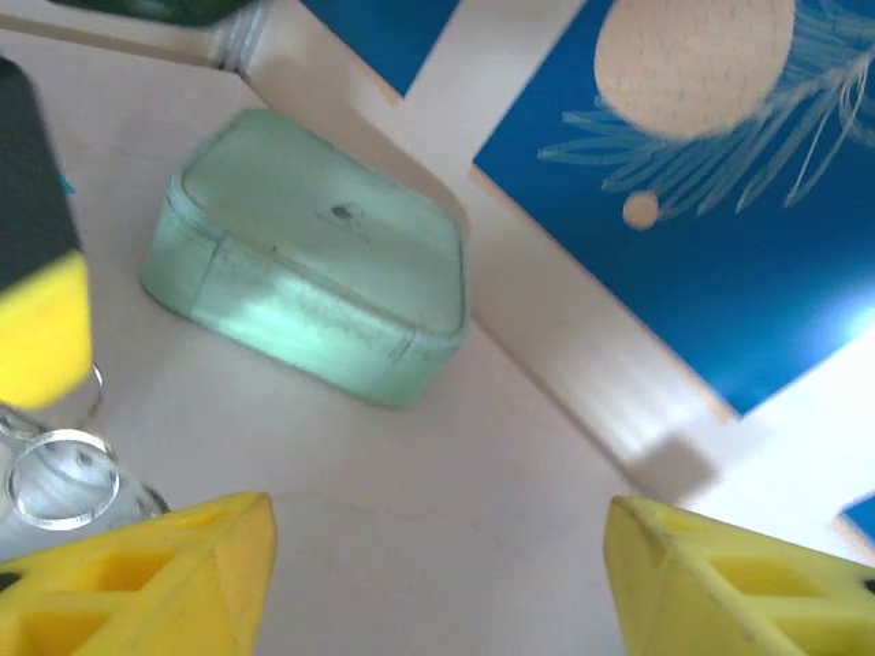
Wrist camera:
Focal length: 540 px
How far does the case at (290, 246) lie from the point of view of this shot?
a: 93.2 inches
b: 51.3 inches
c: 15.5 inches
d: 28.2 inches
c
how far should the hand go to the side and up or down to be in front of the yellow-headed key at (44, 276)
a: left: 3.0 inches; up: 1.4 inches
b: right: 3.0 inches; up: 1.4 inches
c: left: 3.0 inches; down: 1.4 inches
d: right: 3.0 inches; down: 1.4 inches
a
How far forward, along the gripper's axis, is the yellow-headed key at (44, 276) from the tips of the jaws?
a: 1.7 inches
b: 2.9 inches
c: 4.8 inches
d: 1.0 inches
d
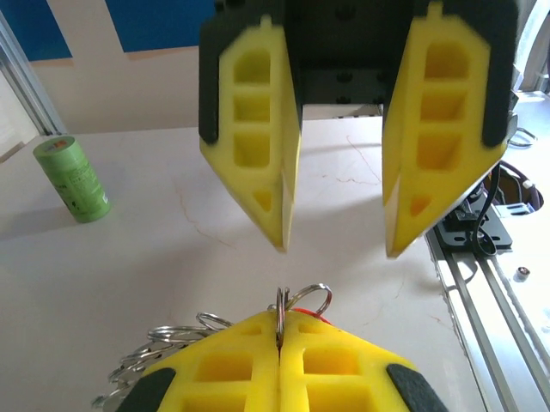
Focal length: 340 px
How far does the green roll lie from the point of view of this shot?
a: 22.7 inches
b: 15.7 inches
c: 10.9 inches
b
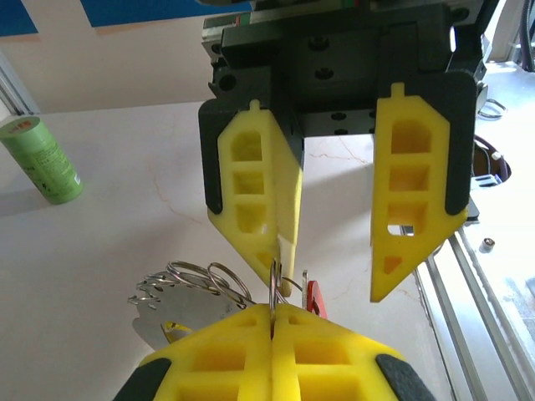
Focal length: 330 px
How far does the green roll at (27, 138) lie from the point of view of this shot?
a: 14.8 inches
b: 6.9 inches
a
